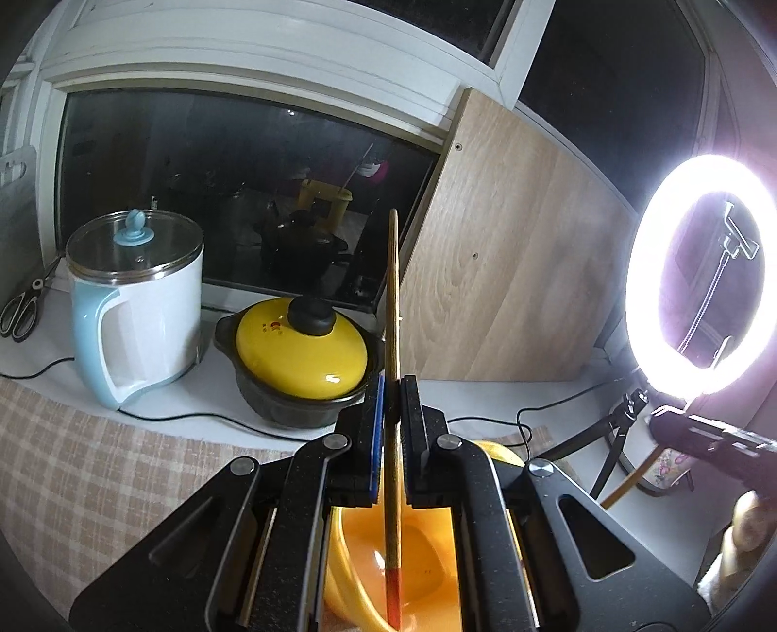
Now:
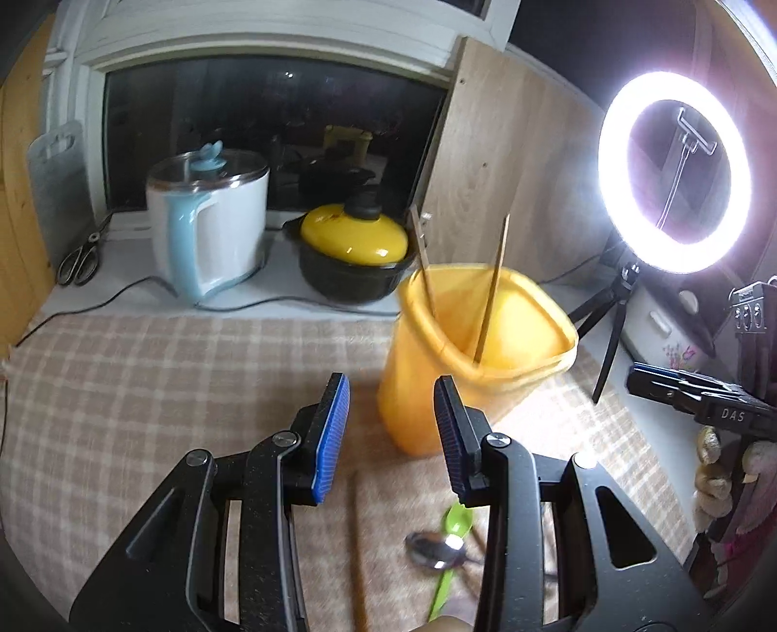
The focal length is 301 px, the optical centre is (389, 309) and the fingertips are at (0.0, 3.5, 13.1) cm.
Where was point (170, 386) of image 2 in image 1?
[89, 504]
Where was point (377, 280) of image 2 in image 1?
[323, 414]
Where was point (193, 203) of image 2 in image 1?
[99, 300]
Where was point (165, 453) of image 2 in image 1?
[89, 574]
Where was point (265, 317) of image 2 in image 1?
[190, 438]
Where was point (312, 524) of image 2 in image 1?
out of view
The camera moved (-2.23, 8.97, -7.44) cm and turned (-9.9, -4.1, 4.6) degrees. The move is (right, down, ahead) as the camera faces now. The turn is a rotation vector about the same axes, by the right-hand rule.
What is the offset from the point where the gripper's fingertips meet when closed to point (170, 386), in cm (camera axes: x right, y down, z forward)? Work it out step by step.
Same point in image 1: (89, 504)
Lens distortion: too large to triangulate
Depth ≈ 23.0 cm
Right of the camera ≈ -21.5 cm
Down from the camera ≈ 7.6 cm
Offset = (right, down, depth) − fingertips = (-21.5, 7.6, 23.0) − (0.0, 3.5, 13.1) = (-21.5, 4.1, 9.9) cm
Would closing now pinch that exact spot? no
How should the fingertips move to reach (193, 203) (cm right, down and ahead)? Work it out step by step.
Same point in image 1: (99, 300)
Lens distortion: too large to triangulate
Depth ≈ 24.3 cm
Right of the camera ≈ -19.8 cm
Down from the camera ≈ -10.7 cm
Offset = (right, down, depth) − fingertips = (-19.8, -10.7, 24.3) − (0.0, 3.5, 13.1) = (-19.8, -14.2, 11.2) cm
Would closing now pinch that exact spot? no
